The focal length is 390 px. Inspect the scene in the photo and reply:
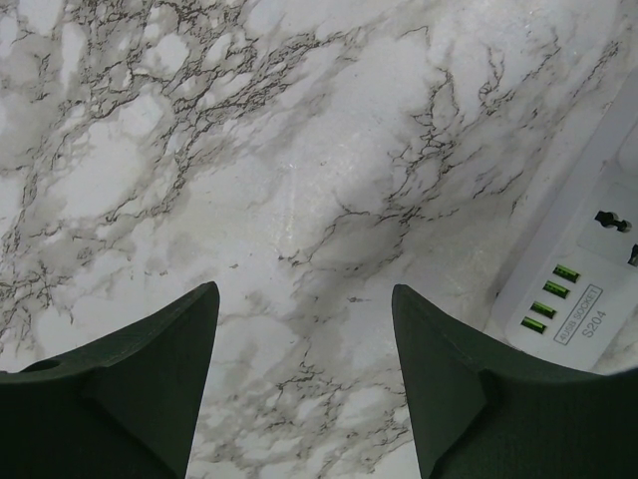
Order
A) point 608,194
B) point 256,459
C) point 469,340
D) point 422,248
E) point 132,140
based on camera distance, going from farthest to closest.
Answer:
point 256,459
point 132,140
point 422,248
point 608,194
point 469,340

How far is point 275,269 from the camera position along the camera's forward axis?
0.257 metres

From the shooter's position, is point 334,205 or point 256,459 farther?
point 256,459

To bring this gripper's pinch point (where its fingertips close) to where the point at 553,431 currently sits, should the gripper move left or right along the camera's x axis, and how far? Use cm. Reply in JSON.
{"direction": "right", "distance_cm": 3.8}

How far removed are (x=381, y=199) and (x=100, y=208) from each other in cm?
19.6

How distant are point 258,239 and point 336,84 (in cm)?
10.6

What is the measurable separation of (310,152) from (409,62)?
0.075m

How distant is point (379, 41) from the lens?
21.9 cm

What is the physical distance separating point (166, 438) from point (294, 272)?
6.29 inches

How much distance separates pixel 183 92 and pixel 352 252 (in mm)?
147

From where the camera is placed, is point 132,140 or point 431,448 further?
point 132,140

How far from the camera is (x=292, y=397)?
0.273 meters

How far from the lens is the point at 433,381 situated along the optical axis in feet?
0.326

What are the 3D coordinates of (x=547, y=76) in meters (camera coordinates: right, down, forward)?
(0.120, -0.090, 0.206)

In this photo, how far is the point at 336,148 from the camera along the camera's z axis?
0.235 metres

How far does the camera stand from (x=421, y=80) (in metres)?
0.219

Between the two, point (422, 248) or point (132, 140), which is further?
point (132, 140)

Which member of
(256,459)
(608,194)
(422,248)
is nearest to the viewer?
(608,194)

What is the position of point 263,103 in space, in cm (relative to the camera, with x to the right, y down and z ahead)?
(-3.6, -8.6, 23.8)

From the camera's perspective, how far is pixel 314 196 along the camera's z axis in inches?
9.56

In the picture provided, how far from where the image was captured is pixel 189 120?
0.249m

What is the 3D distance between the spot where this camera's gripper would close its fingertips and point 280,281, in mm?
111

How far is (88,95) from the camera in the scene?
0.851ft

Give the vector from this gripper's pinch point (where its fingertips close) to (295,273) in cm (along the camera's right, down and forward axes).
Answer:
(-1.1, 0.0, 10.6)

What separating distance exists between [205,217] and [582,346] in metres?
0.232

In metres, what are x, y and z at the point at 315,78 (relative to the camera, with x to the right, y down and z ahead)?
(-0.004, -0.098, 0.229)

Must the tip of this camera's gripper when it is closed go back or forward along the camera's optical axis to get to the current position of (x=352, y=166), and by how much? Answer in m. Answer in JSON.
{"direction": "forward", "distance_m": 0.086}
